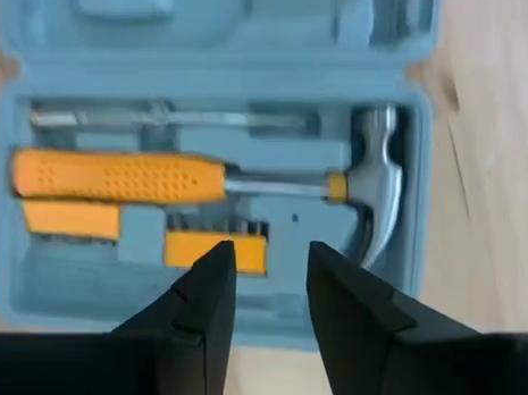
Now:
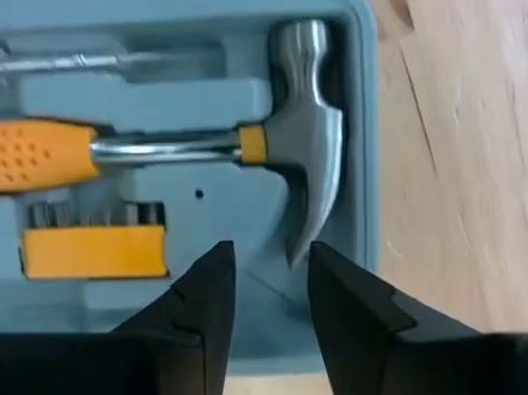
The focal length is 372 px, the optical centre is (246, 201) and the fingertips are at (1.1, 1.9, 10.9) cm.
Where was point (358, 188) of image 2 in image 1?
[410, 226]
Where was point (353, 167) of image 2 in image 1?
[408, 210]
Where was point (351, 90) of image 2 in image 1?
[411, 155]
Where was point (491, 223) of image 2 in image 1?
[510, 262]
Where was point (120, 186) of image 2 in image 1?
[237, 208]
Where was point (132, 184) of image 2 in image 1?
[247, 207]
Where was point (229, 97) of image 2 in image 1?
[322, 152]
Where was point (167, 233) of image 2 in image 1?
[268, 244]
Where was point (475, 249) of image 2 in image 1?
[497, 281]
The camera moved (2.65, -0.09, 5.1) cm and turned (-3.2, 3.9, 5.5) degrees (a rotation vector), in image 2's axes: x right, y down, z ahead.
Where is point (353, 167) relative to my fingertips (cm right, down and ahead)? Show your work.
Same point in image 1: (408, 210)
Lens distortion: small
Without the rotation = (408, 210) rotated by (3.2, -3.9, -5.5) degrees = (378, 175)
Parallax in x = 378 − 353 = 25 px
Pixels from centre = 378 − 246 = 132 px
Depth = (focal length × move right − pixels from centre × move ahead) / parallax = (372 × 2.65 − 132 × 5.1) / 25 = (985.8 − 673.2) / 25 = 312.6 / 25 = 12.5 cm
Right of the camera = (x − centre x) × depth / focal length = (353 − 246) × 12.5 / 372 = 3.6 cm
Down from the camera = (y − centre y) × depth / focal length = (167 − 201) × 12.5 / 372 = -1.1 cm
From the fingertips = (right, down, depth) − fingertips = (3.6, -1.1, 12.5) − (1.1, 1.9, 10.9) = (2.5, -3.0, 1.6) cm
Would closing now pinch that exact spot? no
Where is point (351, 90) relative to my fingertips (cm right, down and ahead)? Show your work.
Same point in image 1: (411, 155)
Lens distortion: small
Without the rotation = (411, 155) rotated by (3.2, -3.9, -5.5) degrees = (377, 121)
Parallax in y = 121 − 90 = 31 px
Pixels from centre = 121 − 201 = -80 px
Depth = (focal length × move down − pixels from centre × move ahead) / parallax = (372 × (-0.09) − (-80) × 5.1) / 31 = (-33.48 − (-408)) / 31 = 374.52 / 31 = 12.1 cm
Right of the camera = (x − centre x) × depth / focal length = (351 − 246) × 12.1 / 372 = 3.4 cm
Down from the camera = (y − centre y) × depth / focal length = (90 − 201) × 12.1 / 372 = -3.6 cm
From the fingertips = (right, down, depth) − fingertips = (3.4, -3.6, 12.1) − (1.1, 1.9, 10.9) = (2.3, -5.5, 1.2) cm
Would closing now pinch that exact spot? no
